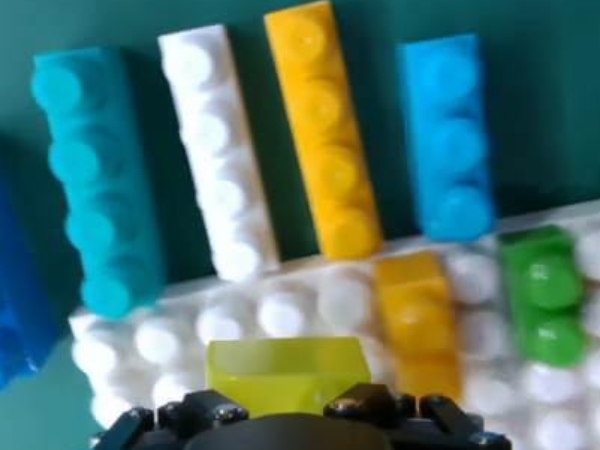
Q: Please report the distance between the lens and pixel column 389, row 82.
1. 1467 millimeters
2. 718 millimeters
3. 351 millimeters
A: 3
Q: What is the true 3D distance from pixel column 383, row 323 to pixel column 118, row 157?
1. 90 millimeters
2. 154 millimeters
3. 261 millimeters
4. 53 millimeters
A: 2
Q: How far off is pixel column 343, row 256 from whoever took this picture?
1. 106 millimeters
2. 59 millimeters
3. 335 millimeters
4. 188 millimeters
A: 3
Q: I'm checking: pixel column 118, row 157 further than 690 millimeters from the camera?
1. Yes
2. No
A: 2
Q: Work out how far pixel column 389, row 82 is from pixel column 136, row 347.
1. 63 millimeters
2. 188 millimeters
3. 327 millimeters
4. 109 millimeters
A: 2
Q: distance pixel column 343, row 256 and pixel column 561, row 370
1. 247 millimeters
2. 129 millimeters
A: 2
Q: Please report the distance between the lens and pixel column 561, row 370.
1. 68 millimeters
2. 117 millimeters
3. 203 millimeters
4. 351 millimeters
A: 4
Q: From where this photo was taken, how far away is pixel column 557, row 2?
1. 341 millimeters
2. 218 millimeters
A: 1
